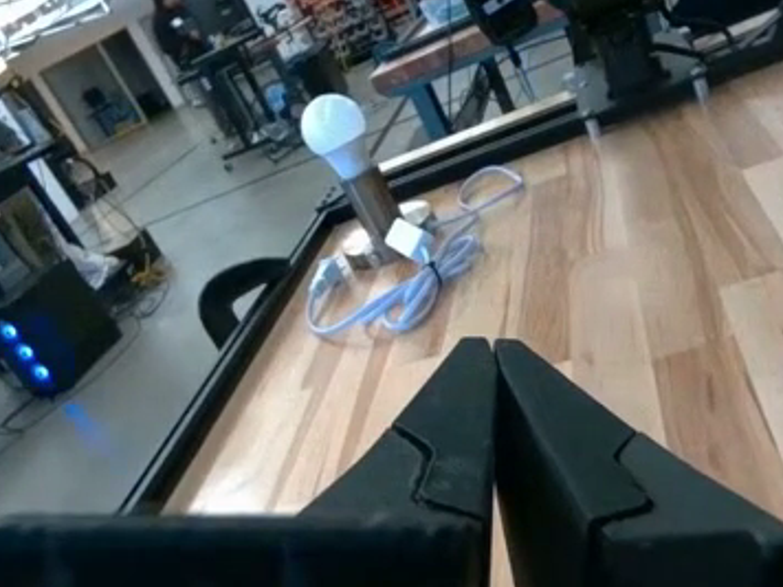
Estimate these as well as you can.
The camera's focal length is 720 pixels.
| the bulb near [331, 122] physical width | 5.5 centimeters |
| the bulb near [331, 122] size along longest axis | 7.8 centimeters |
| the bulb near [331, 122] observed depth | 64.7 centimeters |
